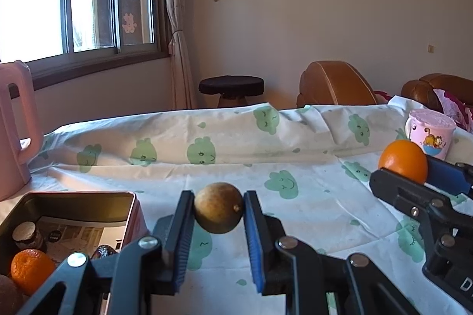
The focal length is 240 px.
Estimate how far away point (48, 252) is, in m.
0.181
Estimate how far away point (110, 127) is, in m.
0.381
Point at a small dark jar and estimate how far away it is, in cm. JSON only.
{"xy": [27, 237], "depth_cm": 16.2}
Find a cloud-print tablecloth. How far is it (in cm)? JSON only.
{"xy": [302, 182], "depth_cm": 30.3}
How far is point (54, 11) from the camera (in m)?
1.021
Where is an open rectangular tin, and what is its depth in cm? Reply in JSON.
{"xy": [77, 196], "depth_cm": 21.8}
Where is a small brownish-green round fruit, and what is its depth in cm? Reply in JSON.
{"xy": [217, 207], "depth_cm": 10.2}
